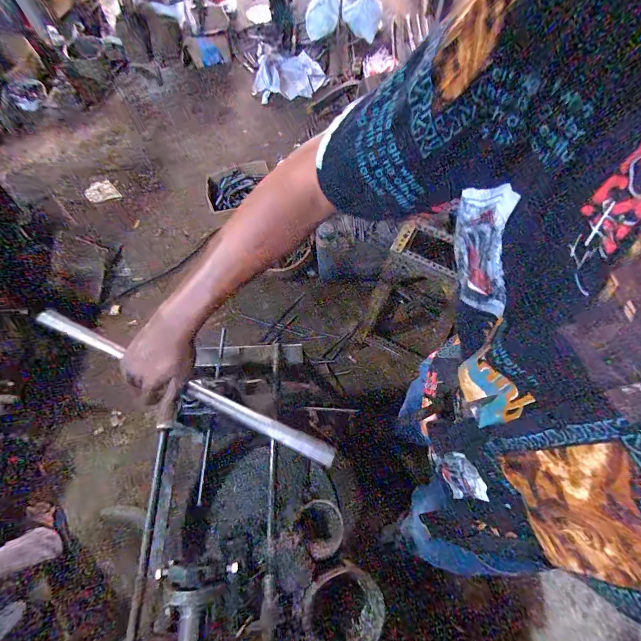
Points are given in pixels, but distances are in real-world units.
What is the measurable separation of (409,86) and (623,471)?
28.3 cm

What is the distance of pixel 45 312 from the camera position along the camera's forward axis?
1.652 ft

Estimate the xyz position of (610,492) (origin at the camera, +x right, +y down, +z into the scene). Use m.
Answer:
(0.182, 0.108, 0.214)

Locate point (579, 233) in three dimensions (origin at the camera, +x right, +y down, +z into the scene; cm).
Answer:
(14.9, -5.0, 19.7)

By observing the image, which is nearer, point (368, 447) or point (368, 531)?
point (368, 531)

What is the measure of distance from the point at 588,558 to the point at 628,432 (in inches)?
5.09

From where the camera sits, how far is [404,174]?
283 millimetres

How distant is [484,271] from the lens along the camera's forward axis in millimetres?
294

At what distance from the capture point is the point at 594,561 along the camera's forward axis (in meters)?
0.250

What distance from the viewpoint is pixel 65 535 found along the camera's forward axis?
43.52 inches

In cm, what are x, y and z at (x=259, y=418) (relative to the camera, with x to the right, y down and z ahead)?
(-7.8, 12.5, 43.5)

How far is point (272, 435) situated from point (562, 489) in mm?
298

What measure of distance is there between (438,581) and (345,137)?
2.091ft

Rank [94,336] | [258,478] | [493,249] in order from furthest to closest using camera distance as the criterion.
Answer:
[258,478] > [94,336] > [493,249]

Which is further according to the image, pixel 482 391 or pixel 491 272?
pixel 482 391

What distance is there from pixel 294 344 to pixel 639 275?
58.2 centimetres

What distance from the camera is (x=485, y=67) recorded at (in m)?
0.201

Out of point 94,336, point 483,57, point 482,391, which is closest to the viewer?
point 483,57

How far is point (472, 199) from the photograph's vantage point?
0.272m

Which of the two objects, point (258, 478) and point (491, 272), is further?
point (258, 478)

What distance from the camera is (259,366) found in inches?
27.62

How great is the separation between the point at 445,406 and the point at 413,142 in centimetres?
35.4

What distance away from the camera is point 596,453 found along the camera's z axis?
0.221 m
